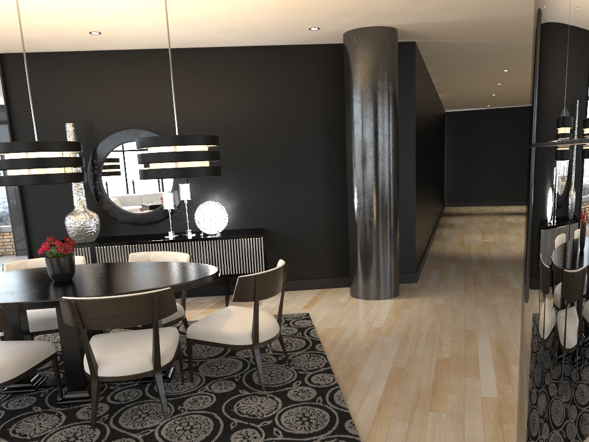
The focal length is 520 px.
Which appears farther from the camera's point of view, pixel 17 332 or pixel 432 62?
pixel 432 62

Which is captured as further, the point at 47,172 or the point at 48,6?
the point at 48,6

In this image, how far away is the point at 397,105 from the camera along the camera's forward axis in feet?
18.1

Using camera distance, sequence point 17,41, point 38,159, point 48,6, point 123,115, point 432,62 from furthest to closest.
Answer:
1. point 432,62
2. point 123,115
3. point 17,41
4. point 48,6
5. point 38,159

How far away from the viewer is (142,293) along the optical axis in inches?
115

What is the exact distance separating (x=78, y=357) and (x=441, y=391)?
2351 mm

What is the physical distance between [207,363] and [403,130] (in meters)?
3.58

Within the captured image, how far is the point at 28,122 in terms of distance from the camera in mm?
5755

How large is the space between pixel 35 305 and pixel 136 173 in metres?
3.07

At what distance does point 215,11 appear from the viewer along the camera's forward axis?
14.9 feet

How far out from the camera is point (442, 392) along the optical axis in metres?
3.26

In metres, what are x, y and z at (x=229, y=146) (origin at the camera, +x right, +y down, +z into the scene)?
(-0.73, -0.83, 5.95)

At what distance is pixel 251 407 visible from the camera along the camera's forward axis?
3143 mm

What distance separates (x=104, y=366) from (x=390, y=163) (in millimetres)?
3533

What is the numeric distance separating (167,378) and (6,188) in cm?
346

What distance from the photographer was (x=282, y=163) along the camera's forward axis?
6.02 meters

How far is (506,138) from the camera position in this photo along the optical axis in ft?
49.4

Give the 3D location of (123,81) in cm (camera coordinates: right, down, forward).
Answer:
(-182, -148, 579)

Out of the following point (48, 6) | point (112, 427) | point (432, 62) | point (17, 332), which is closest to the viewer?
point (112, 427)

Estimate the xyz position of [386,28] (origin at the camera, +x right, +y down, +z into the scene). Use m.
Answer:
(0.90, -1.86, 5.30)

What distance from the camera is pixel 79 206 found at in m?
5.47

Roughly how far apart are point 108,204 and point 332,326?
291cm

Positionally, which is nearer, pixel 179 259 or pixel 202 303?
pixel 179 259
